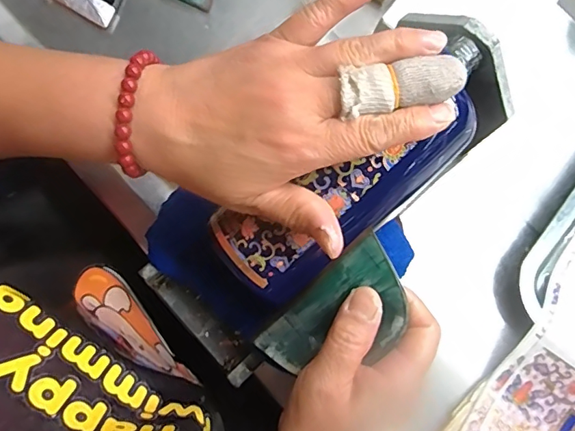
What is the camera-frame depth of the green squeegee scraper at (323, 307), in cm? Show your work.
Opposite edges: (260, 350), (377, 233)
Actual size parallel to the image plane ~ 9.5 cm
Apparent size = sqrt((377 - 260)**2 + (350 - 233)**2) = 165 px
Focal length ~ 470 px
Distance = focal length * actual size / apparent size = 470 * 9.5 / 165 = 27.1 cm
